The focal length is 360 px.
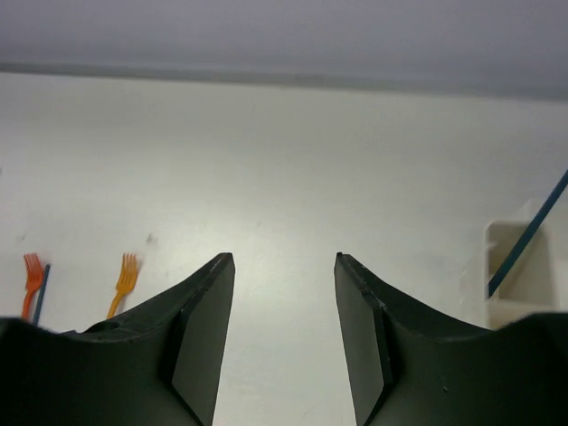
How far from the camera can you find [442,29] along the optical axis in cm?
42.4

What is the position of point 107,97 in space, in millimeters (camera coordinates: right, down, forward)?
(-282, -185, 562)

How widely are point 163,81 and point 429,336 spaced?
1.919 feet

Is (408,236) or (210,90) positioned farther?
(210,90)

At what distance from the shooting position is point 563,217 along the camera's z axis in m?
0.383

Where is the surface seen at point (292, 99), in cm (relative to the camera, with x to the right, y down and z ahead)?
(1.2, -16.0, 50.3)

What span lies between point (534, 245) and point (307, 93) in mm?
343

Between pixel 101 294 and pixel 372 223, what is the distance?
0.340 meters

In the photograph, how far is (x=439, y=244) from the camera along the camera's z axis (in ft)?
1.301

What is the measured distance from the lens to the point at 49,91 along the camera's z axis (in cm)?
58.8

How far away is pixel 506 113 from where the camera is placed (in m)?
0.445

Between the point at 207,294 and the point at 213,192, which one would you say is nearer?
the point at 207,294

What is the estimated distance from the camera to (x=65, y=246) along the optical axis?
0.469m

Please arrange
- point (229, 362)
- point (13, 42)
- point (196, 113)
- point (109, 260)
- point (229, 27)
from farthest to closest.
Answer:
point (13, 42), point (196, 113), point (229, 27), point (109, 260), point (229, 362)

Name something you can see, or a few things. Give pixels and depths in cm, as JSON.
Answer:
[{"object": "teal utensil", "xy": [530, 229], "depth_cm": 26.2}, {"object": "holder", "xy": [516, 267], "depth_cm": 28.1}]

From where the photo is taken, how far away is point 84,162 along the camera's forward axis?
0.518 metres

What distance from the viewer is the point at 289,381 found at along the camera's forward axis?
14.47 inches

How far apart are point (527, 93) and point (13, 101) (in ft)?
2.580
